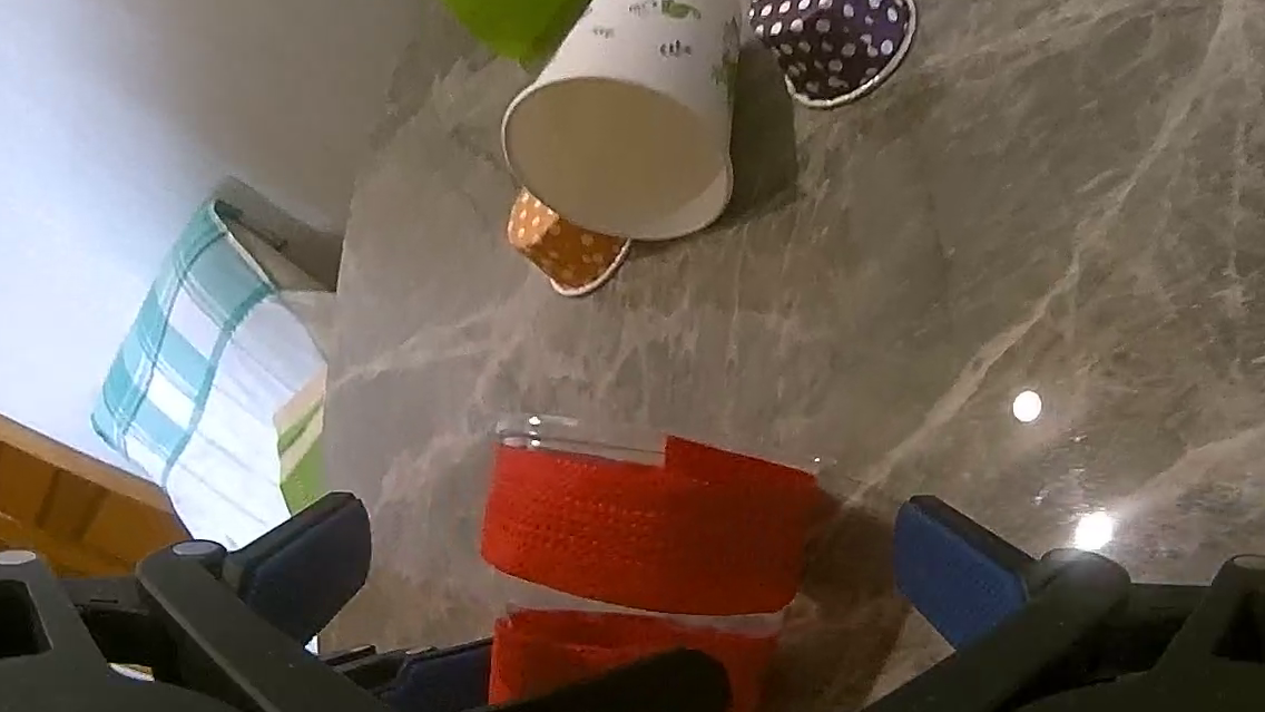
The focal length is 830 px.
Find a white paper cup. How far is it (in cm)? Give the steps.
Location: (619, 133)
Edges: (524, 90), (731, 99)
Apparent span = sqrt((731 - 524)**2 + (99 - 90)**2) = 207 px
Real span ~ 6.2 cm
Depth = focal length * real span / apparent span = 830 * 6.2 / 207 = 24.9 cm
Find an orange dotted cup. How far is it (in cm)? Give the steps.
Location: (576, 259)
Edges: (508, 225), (611, 276)
Apparent span = sqrt((611 - 508)**2 + (276 - 225)**2) = 115 px
Real span ~ 4.2 cm
Depth = focal length * real span / apparent span = 830 * 4.2 / 115 = 30.3 cm
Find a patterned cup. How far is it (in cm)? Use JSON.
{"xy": [836, 27], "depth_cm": 22.5}
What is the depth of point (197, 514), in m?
1.04
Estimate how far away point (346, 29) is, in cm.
78.1
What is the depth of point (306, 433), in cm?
63.0
